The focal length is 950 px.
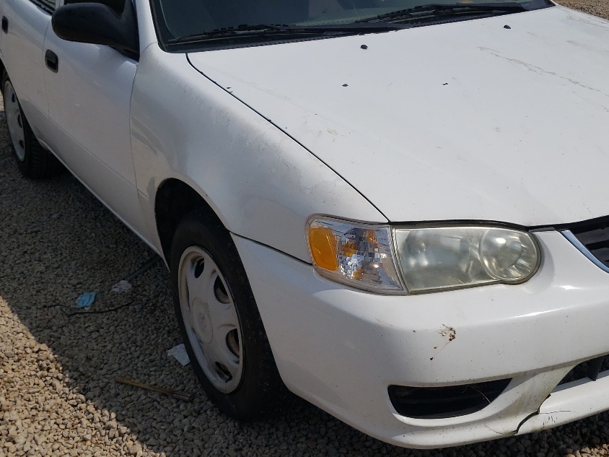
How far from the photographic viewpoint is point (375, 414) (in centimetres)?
249

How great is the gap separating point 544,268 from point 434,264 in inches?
11.5

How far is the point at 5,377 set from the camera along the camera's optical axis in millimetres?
3574

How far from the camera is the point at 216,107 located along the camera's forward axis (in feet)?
9.62

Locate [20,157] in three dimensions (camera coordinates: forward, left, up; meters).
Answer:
(5.62, 1.64, 0.42)

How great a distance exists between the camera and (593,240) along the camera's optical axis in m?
2.46

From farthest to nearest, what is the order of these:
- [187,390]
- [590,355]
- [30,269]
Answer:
[30,269], [187,390], [590,355]

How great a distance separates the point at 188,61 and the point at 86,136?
0.92 meters

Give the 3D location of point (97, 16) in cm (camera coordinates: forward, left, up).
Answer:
(344, 74, 76)

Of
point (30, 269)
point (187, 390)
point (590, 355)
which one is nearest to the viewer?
point (590, 355)

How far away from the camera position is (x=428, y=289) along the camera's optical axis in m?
2.39

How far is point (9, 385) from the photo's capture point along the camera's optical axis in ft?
11.5

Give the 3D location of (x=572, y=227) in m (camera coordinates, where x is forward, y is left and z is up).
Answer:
(2.45, -0.70, 0.00)

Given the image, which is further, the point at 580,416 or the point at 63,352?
the point at 63,352

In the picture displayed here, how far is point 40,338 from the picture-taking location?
3841 mm

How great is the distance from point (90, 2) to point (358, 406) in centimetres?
233

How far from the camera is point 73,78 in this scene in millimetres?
4001

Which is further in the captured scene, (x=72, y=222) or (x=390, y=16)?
(x=72, y=222)

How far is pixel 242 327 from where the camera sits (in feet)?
9.26

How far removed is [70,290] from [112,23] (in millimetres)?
1329

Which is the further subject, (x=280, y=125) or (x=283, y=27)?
(x=283, y=27)

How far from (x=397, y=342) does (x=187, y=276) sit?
109cm

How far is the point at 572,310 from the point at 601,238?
232mm
